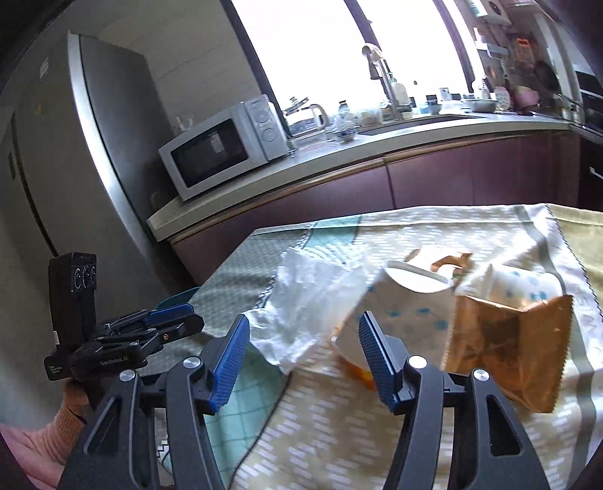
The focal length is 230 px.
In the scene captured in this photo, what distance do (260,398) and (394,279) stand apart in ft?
0.519

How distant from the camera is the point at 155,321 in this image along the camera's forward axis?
210 mm

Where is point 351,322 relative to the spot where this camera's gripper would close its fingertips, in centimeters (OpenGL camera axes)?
(3.4, -0.8, -3.4)

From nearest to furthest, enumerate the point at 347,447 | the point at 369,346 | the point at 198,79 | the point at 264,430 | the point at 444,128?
1. the point at 369,346
2. the point at 347,447
3. the point at 264,430
4. the point at 444,128
5. the point at 198,79

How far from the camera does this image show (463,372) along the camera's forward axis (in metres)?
0.127

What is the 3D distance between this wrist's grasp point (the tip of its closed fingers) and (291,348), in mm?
87

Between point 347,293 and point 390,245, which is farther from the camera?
point 390,245

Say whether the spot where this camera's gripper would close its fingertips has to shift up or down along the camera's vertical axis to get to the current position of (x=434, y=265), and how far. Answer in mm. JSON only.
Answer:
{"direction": "up", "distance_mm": 31}

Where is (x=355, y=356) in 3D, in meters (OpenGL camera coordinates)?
(0.039, -0.071, -0.160)

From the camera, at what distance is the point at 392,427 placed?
0.415 feet

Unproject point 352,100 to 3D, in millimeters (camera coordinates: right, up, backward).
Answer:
(241, 785, -916)

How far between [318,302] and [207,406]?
160 mm

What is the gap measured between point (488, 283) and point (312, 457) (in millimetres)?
195

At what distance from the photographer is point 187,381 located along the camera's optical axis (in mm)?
64

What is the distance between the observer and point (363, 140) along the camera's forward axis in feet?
2.059

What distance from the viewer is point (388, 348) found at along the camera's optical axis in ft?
0.280

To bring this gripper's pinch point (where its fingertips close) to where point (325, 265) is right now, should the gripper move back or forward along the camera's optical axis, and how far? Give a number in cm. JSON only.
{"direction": "forward", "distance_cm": 9.6}

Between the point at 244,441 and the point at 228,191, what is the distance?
61.3 centimetres

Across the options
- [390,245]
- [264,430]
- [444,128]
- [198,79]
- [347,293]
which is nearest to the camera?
[264,430]

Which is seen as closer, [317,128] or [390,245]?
[390,245]

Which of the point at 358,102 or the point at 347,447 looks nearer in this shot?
the point at 347,447

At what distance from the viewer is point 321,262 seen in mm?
229

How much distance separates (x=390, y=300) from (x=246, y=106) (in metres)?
0.785

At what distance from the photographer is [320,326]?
205 mm

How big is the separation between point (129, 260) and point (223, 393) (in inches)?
28.68

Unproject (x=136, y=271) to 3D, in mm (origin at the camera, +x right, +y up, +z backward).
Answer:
(-540, -35, -606)

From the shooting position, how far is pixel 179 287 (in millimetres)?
727
